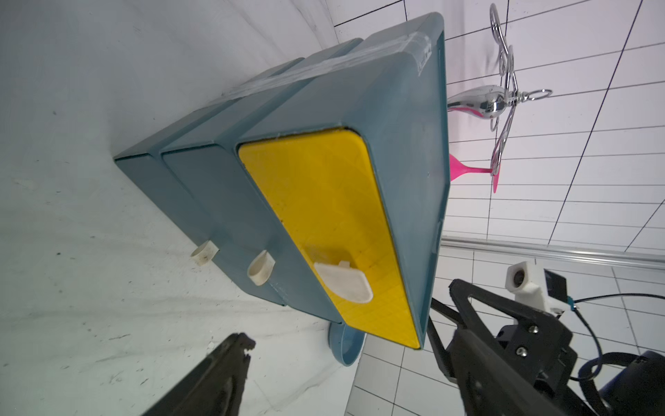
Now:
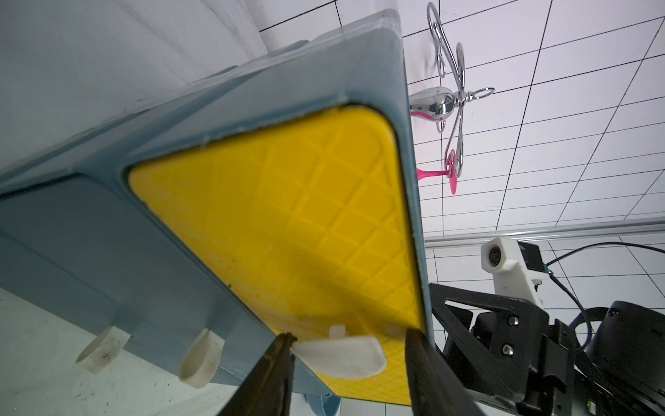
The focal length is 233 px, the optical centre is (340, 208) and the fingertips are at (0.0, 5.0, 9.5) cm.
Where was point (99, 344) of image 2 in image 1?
[202, 249]
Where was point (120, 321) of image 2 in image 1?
[215, 238]
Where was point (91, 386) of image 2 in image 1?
[196, 271]
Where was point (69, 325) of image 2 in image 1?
[184, 236]
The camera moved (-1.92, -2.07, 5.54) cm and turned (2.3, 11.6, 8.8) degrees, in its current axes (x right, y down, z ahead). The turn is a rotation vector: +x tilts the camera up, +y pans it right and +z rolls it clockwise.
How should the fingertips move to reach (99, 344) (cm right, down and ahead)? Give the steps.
Same point in image 1: (202, 249)
Lens distortion: small, but non-square pixels can throw off triangulation
Estimated depth ~ 13.7 cm
Right of the camera ~ -14.3 cm
Down from the camera ~ 7.5 cm
Offset = (right, down, depth) - fingertips = (-14.3, 7.5, 13.7) - (0.0, 5.0, 9.5) = (-14.3, 2.5, 4.2) cm
Between the fingers? no
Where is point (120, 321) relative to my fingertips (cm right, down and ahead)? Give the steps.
Same point in image 1: (215, 238)
Lens distortion: small, but non-square pixels can throw off triangulation
Estimated depth ~ 13.5 cm
Right of the camera ~ -12.8 cm
Down from the camera ~ 6.1 cm
Offset = (right, down, depth) - fingertips = (-12.8, 6.1, 13.5) - (0.0, 5.0, 9.5) = (-12.8, 1.1, 4.0) cm
Between the fingers? no
